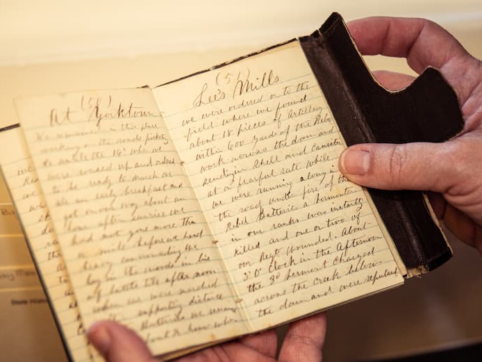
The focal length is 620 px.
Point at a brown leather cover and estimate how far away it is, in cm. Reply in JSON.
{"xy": [387, 126], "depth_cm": 31.0}
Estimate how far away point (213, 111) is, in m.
0.304
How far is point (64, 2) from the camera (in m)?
0.421
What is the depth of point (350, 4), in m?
0.460
